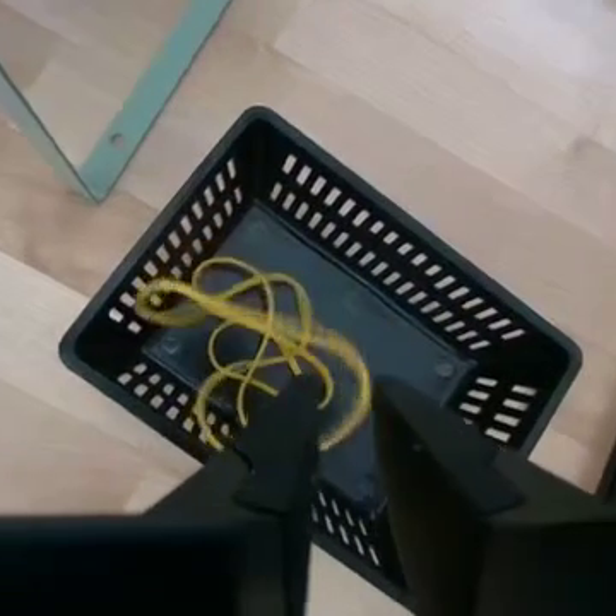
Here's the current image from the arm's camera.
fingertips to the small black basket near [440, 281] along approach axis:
11.2 centimetres
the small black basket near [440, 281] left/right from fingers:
4.5 centimetres right
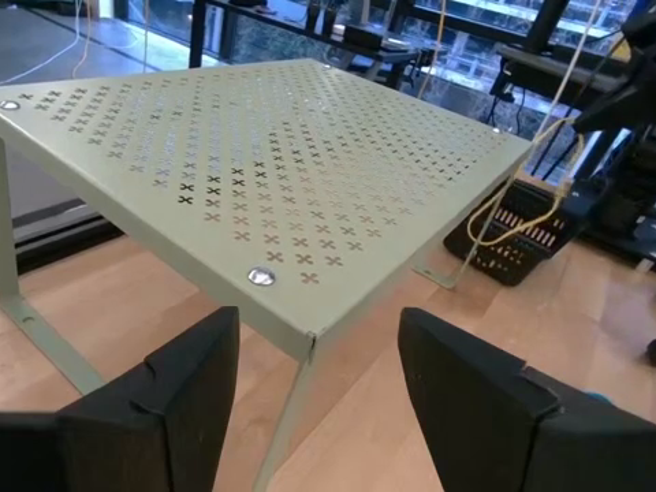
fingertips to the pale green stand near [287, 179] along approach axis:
12.0 centimetres
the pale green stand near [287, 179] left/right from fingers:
0.6 centimetres left
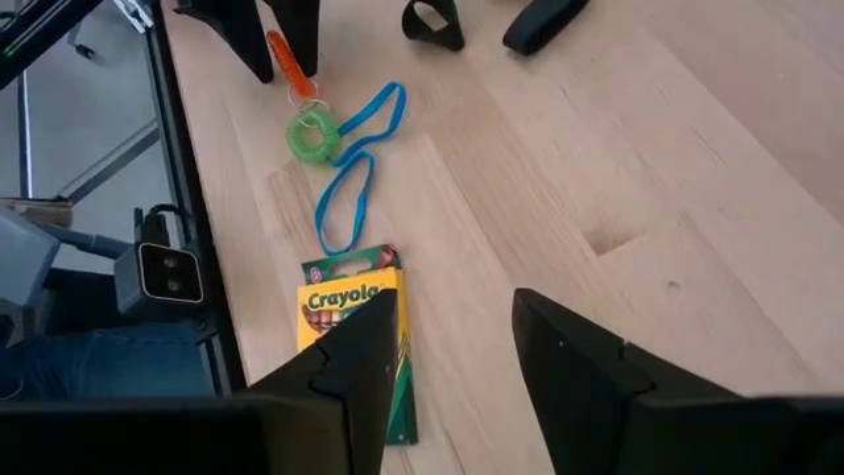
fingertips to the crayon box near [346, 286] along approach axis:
14.3 centimetres
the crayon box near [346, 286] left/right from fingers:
5.7 centimetres left
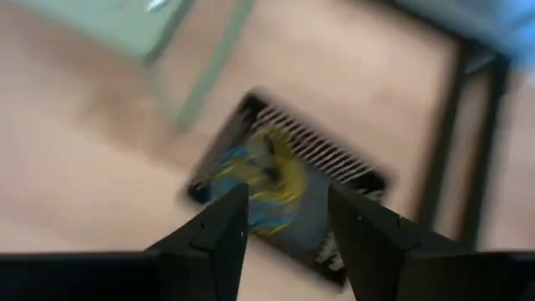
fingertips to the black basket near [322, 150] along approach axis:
14.7 centimetres
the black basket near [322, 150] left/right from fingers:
4.2 centimetres right
